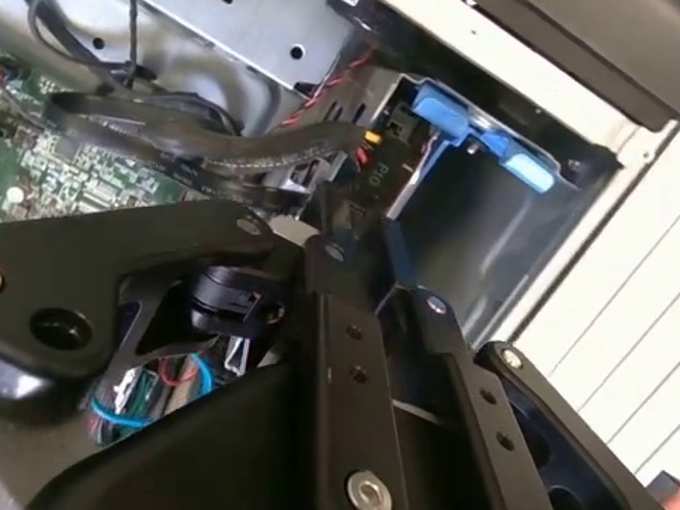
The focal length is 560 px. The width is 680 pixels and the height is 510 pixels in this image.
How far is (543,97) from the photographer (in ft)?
0.487

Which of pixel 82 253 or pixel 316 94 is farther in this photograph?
pixel 316 94

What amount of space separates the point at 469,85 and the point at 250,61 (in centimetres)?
8.7

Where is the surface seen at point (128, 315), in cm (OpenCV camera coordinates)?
(-3.5, 1.0, 9.2)

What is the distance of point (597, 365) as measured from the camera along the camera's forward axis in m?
0.380

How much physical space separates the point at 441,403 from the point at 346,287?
0.101 ft

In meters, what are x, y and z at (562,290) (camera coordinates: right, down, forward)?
(0.143, 0.022, 0.358)

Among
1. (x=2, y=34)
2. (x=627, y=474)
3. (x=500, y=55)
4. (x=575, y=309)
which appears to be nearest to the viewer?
(x=627, y=474)

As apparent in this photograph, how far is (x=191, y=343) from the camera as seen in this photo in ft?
0.348

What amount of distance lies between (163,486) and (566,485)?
0.233ft

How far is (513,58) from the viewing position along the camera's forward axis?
0.474ft

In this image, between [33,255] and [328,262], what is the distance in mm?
60

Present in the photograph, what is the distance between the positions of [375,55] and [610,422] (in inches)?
13.08

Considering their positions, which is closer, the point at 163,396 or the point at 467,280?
the point at 467,280

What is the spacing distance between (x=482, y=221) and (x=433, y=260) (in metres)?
0.032

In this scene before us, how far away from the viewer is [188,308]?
10.6 cm

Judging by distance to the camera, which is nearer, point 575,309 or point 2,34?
point 2,34

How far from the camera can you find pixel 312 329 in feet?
0.304

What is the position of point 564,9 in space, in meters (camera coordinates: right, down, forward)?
(0.057, -0.062, 0.140)

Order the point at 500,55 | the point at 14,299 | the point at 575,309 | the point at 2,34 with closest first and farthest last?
the point at 14,299 → the point at 500,55 → the point at 2,34 → the point at 575,309

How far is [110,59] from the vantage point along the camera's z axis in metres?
0.285

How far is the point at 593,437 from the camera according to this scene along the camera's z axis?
0.104m

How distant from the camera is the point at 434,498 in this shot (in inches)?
3.11
